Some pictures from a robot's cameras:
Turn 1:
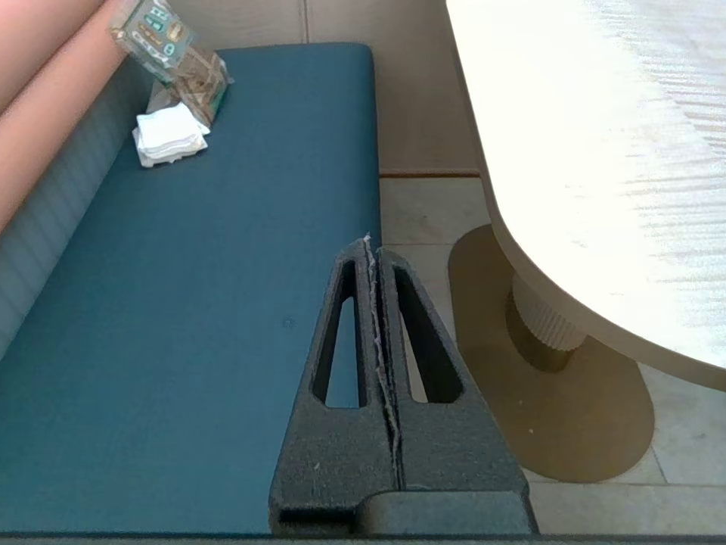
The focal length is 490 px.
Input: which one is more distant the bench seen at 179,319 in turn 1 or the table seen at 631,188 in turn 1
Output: the bench
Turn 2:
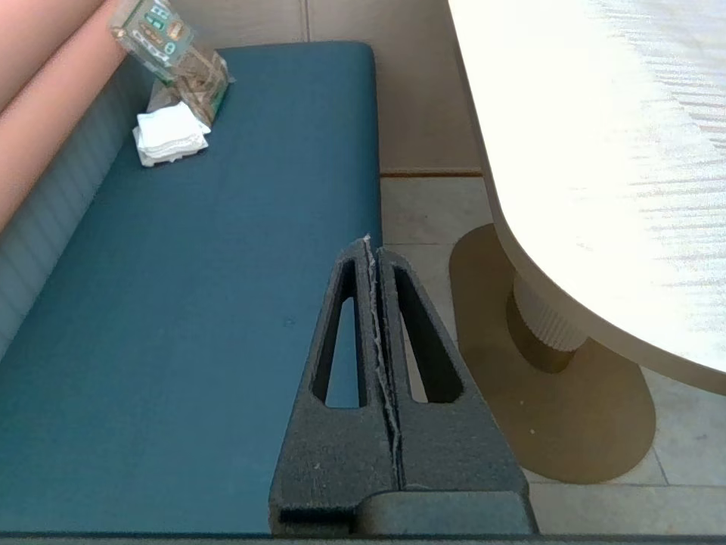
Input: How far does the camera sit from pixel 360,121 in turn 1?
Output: 111.4 centimeters
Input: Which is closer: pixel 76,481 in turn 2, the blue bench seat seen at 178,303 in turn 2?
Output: pixel 76,481 in turn 2
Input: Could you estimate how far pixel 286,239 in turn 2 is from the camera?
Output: 84.1 centimeters
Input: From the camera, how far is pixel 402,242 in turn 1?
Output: 154.3 centimeters
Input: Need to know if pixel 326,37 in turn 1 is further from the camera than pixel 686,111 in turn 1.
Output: yep
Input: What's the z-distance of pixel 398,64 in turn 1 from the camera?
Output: 150.5 centimeters
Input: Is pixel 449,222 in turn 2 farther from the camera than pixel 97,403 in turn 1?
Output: yep
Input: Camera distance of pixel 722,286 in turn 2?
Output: 32.9 centimeters
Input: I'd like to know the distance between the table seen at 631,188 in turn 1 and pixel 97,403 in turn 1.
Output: 66.1 centimeters
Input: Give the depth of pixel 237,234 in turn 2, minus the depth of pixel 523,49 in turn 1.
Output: 27.3 centimeters
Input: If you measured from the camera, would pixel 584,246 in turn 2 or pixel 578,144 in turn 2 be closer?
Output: pixel 584,246 in turn 2
